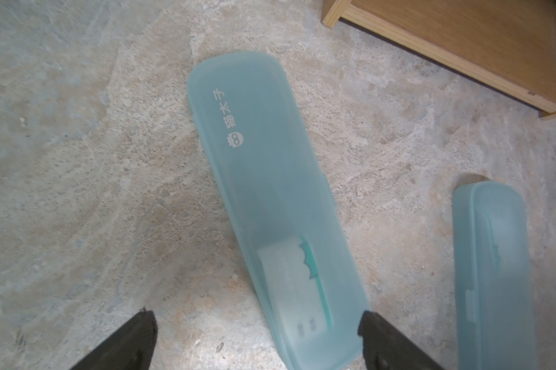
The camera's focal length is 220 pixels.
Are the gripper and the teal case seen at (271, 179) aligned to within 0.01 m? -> nope
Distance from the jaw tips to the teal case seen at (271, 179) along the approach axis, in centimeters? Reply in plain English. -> Projected onto the approach axis, the distance from the fingertips to the teal case seen at (271, 179) comes to 8.7 cm.
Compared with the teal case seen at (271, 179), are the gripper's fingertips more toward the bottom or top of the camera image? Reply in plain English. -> The gripper's fingertips are closer to the bottom edge than the teal case seen at (271, 179).
